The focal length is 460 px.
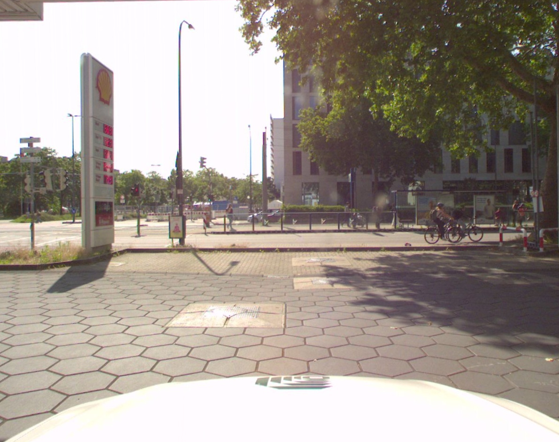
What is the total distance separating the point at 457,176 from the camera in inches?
2511

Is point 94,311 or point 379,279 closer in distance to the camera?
point 94,311

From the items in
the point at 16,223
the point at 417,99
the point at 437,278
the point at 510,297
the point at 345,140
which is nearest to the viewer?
the point at 510,297

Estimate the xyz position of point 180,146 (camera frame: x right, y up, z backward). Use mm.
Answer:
(-4000, 2988, -18441)

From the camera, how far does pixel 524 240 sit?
42.2ft

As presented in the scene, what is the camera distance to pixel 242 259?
43.3ft

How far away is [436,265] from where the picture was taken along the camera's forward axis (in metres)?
11.5

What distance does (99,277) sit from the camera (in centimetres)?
1006

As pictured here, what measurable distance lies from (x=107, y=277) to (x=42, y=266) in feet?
6.77

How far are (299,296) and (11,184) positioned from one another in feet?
262

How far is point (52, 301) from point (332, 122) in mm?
42397

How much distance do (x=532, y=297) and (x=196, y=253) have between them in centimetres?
965

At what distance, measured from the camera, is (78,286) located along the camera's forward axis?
8.88 meters

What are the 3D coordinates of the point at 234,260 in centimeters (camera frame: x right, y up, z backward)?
(-124, -109, -1279)

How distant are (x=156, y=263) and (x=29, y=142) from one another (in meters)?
8.78

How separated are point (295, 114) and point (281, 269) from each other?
183ft

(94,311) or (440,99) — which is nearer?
(94,311)

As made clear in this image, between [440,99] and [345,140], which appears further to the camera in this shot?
[345,140]

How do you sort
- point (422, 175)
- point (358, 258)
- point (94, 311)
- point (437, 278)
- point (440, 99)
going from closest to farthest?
1. point (94, 311)
2. point (437, 278)
3. point (358, 258)
4. point (440, 99)
5. point (422, 175)

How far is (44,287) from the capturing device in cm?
877

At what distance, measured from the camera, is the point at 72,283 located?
30.3 feet

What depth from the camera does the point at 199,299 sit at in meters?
7.81

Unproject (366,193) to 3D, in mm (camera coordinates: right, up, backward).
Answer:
(12505, 3871, -64582)
